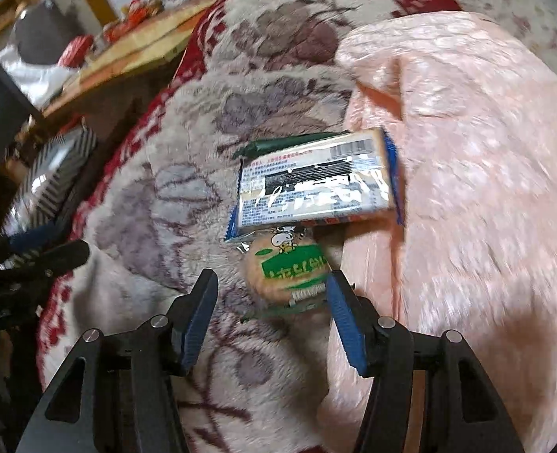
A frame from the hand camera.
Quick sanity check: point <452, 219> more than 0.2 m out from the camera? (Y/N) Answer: N
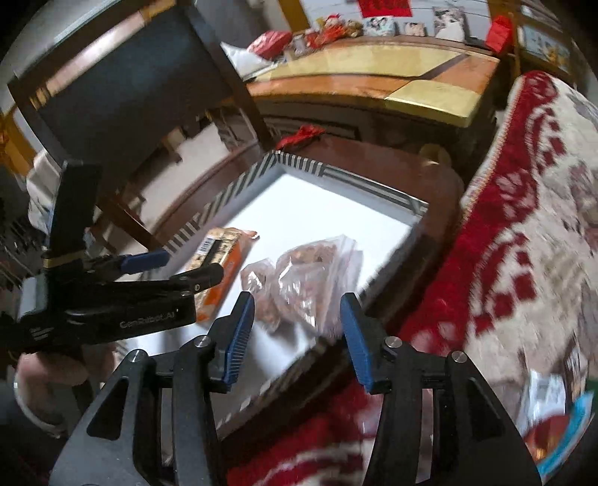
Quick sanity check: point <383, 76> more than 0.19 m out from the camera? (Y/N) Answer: Y
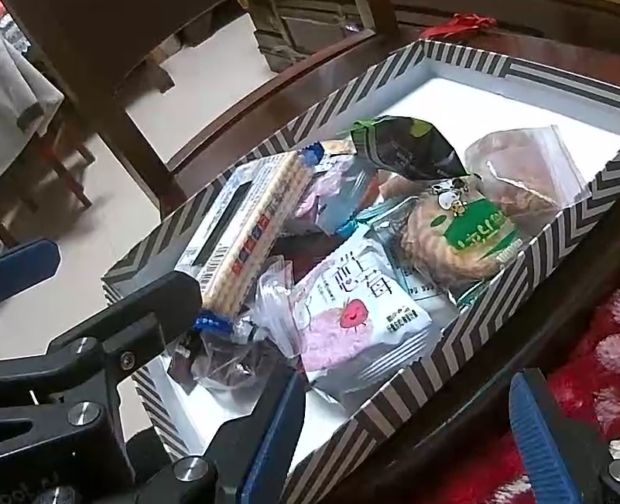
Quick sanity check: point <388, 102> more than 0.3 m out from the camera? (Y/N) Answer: Y
